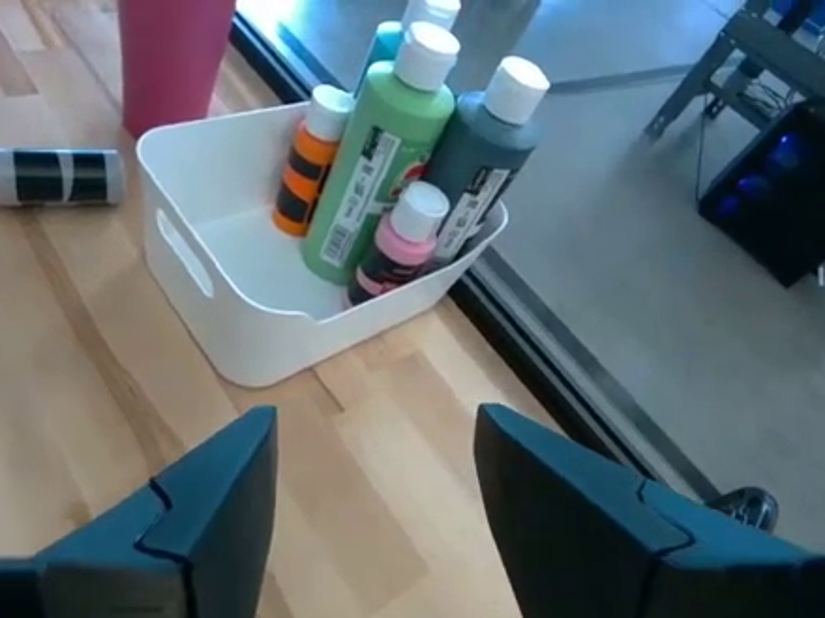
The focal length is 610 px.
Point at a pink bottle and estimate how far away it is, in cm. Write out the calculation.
Position in the image: (171, 29)
Opposite edges: (122, 69), (218, 69)
Span in the image = 218 − 122 = 96 px
Actual span ≈ 6.3 cm
Distance = focal length × actual span / span in the image = 610 × 6.3 / 96 = 40.0 cm
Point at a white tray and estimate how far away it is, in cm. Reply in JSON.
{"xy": [263, 311], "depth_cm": 27.8}
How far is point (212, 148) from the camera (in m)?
0.363
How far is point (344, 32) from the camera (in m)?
2.452
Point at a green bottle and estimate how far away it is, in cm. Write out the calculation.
Position in the image: (404, 109)
Opposite edges: (346, 135), (420, 171)
Span in the image = √((420 − 346)² + (171 − 135)²) = 82 px
Actual span ≈ 4.5 cm
Distance = focal length × actual span / span in the image = 610 × 4.5 / 82 = 33.5 cm
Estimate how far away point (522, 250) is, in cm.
192.6
